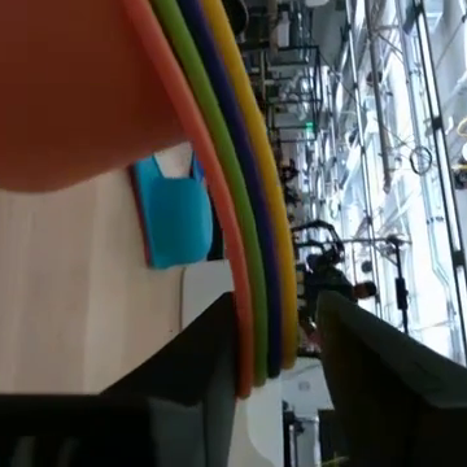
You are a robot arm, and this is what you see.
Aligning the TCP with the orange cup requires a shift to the left.
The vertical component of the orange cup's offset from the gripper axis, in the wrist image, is 2.2 inches up.
